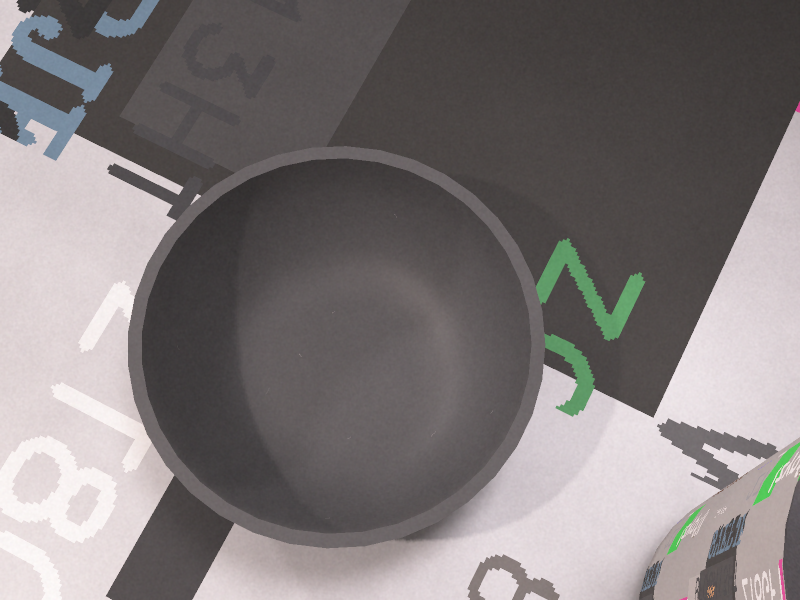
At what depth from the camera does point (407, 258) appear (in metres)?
0.317

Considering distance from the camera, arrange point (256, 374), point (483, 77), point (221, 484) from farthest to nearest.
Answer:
point (483, 77), point (256, 374), point (221, 484)

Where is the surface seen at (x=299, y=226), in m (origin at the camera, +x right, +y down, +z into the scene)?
(-0.024, -0.017, 0.315)

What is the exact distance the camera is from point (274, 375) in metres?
0.312

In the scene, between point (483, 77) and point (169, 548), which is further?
point (483, 77)

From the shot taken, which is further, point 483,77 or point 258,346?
point 483,77

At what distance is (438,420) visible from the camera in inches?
12.12

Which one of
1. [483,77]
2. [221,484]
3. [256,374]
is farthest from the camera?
[483,77]

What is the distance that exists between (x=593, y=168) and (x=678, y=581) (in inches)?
4.58

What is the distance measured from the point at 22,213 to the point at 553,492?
0.146 m

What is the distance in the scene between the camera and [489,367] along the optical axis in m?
0.305

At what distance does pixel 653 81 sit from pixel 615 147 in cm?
2.1

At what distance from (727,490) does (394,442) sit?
83 mm

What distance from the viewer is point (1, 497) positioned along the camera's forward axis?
1.006 feet

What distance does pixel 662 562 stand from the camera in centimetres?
28.1

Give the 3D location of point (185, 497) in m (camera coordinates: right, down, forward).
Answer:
(-0.050, 0.046, 0.307)

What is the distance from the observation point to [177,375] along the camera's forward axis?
300 millimetres

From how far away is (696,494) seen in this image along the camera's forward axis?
309 millimetres

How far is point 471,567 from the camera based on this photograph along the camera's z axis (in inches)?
11.94

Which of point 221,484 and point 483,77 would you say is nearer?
point 221,484

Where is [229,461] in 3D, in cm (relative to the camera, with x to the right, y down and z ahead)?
(-3.8, 3.6, 29.8)

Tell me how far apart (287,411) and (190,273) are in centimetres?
3.9

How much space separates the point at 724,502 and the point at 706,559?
13 mm
